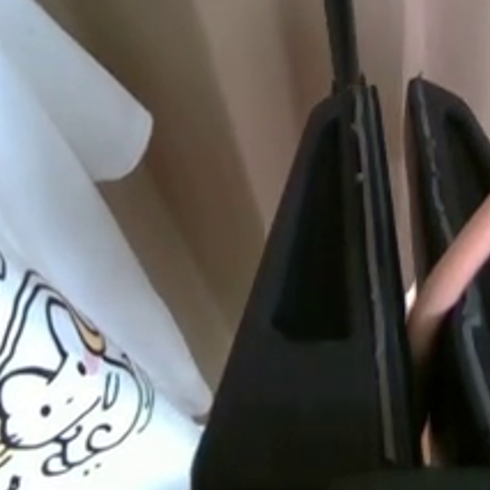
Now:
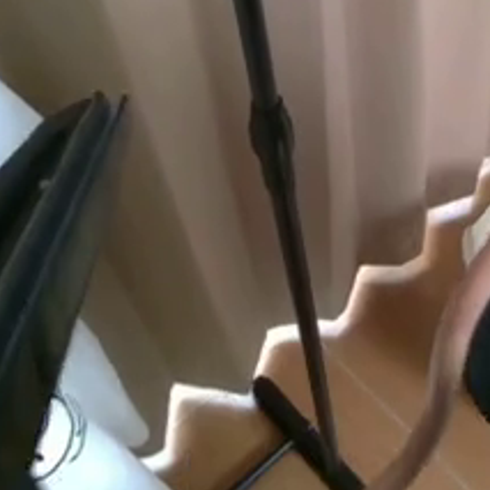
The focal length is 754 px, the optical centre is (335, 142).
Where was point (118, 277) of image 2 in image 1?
[188, 244]
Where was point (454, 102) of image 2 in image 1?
out of view
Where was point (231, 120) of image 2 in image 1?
[308, 93]
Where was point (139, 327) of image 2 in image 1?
[206, 294]
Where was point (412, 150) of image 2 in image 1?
out of view
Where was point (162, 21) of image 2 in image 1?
out of view
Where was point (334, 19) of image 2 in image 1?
out of view
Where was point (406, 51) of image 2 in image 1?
out of view
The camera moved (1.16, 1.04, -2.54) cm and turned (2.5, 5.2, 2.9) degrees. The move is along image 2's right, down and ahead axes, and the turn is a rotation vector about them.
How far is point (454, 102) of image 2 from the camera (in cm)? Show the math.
Match in image 1: out of view, so can't triangulate
Depth by eye ≈ 124.4 cm
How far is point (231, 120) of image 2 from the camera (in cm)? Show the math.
Match in image 1: (308, 93)
Lens distortion: small
Corrected for the turn = (308, 93) rotated by (-2.5, -5.2, -2.9) degrees = (238, 129)
Disparity in y = 129 − 120 = 9 px, too small to triangulate
Depth by eye ≈ 94.8 cm
